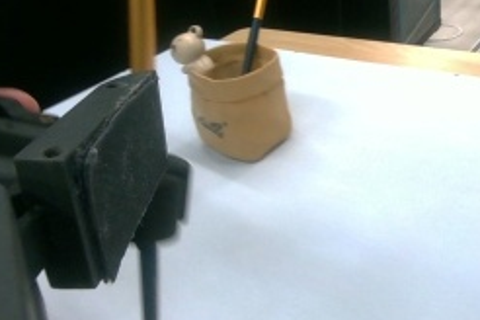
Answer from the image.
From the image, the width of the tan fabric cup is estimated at 0.078 m.
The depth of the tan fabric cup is 0.320 m.
